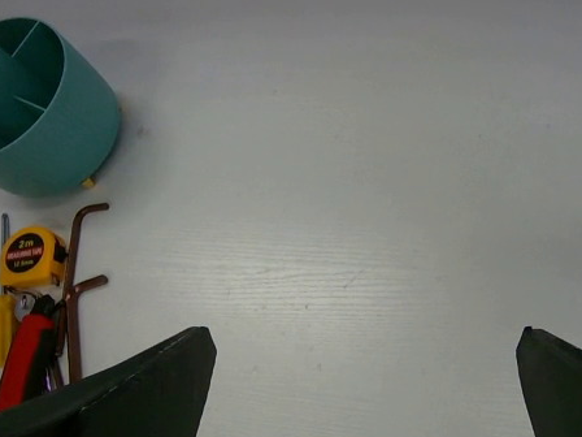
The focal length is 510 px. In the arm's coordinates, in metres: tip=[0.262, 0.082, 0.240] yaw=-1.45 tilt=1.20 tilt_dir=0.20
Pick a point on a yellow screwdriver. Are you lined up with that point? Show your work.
Yellow screwdriver: at (4, 324)
Where the gripper would land if it went straight down: (429, 403)
Gap right in the picture ≈ -0.374 m
Gap up in the picture ≈ 0.071 m
Picture right, in the arm's axes = (cos(yaw), sin(yaw)) = (cos(-1.45), sin(-1.45)) = (0.121, -0.993)
Picture up, in the arm's axes = (-sin(yaw), cos(yaw)) = (0.993, 0.121)
Move = gap right × picture right + gap up × picture up = -0.374 × (0.121, -0.993) + 0.071 × (0.993, 0.121) = (0.025, 0.380) m
Target = tip + move = (0.262, 0.082) + (0.025, 0.380) = (0.287, 0.462) m
Distance to move = √(0.025² + 0.380²) = 0.381 m
Lined up (within 0.02 m)? 0.381 ≥ 0.02, so no
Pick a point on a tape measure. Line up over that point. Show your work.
Tape measure: at (33, 259)
Where the gripper would land if it went straight down: (429, 403)
Gap right in the picture ≈ -0.351 m
Gap up in the picture ≈ 0.128 m
Picture right, in the arm's axes = (cos(yaw), sin(yaw)) = (cos(-1.45), sin(-1.45)) = (0.121, -0.993)
Picture up, in the arm's axes = (-sin(yaw), cos(yaw)) = (0.993, 0.121)
Move = gap right × picture right + gap up × picture up = -0.351 × (0.121, -0.993) + 0.128 × (0.993, 0.121) = (0.085, 0.364) m
Target = tip + move = (0.262, 0.082) + (0.085, 0.364) = (0.347, 0.446) m
Distance to move = √(0.085² + 0.364²) = 0.374 m
Lined up already (within 0.02 m)? 0.374 ≥ 0.02, so no
